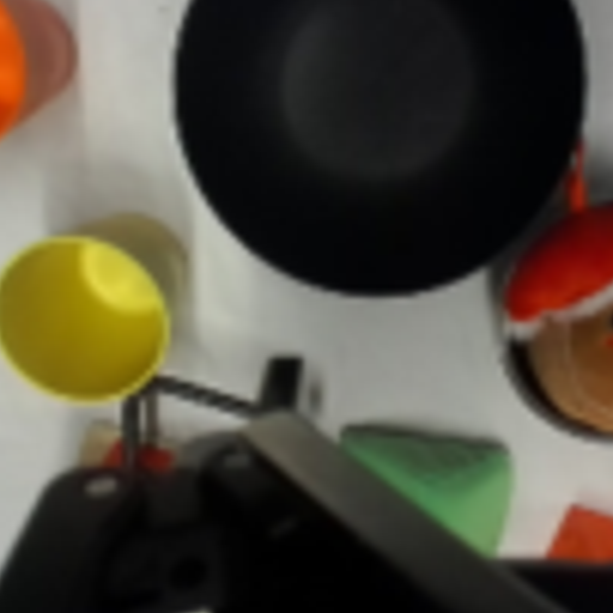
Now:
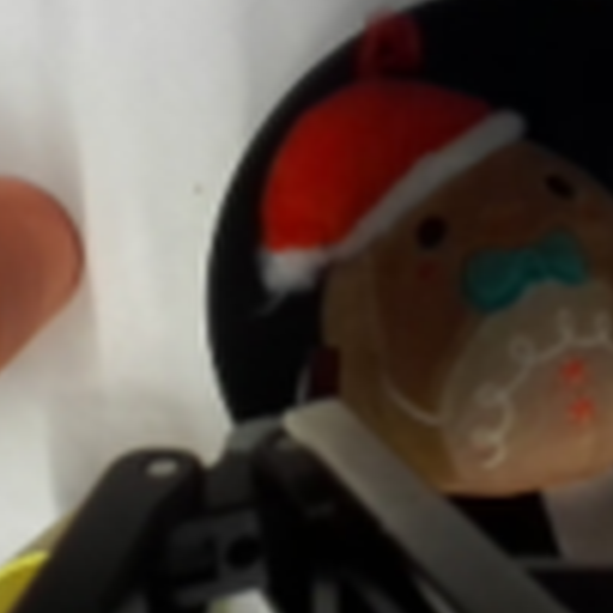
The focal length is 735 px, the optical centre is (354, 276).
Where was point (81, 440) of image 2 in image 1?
[69, 196]
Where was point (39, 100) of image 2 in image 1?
out of view
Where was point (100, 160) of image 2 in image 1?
out of view
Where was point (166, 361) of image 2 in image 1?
[135, 140]
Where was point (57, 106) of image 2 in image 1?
out of view
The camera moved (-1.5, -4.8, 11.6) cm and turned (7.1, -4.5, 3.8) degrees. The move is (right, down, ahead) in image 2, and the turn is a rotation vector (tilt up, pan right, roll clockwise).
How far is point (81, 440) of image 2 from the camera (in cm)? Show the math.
Match in image 1: (69, 196)
Lens distortion: small
With the camera's turn undone = (69, 196) rotated by (-7.1, 4.5, -3.8) degrees = (133, 305)
Disparity in y = 305 − 440 = -135 px
Pixels from centre = 305 − 276 = 29 px
Depth = (focal length × move down − pixels from centre × move ahead) / disparity = (735 × (-4.8) − 29 × 11.6) / (-135) = (-3528 − 336.4) / (-135) = -3864.4 / (-135) = 28.6 cm
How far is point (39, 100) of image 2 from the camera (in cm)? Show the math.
Match in image 1: out of view, so can't triangulate
Estimated depth ≈ 26.1 cm
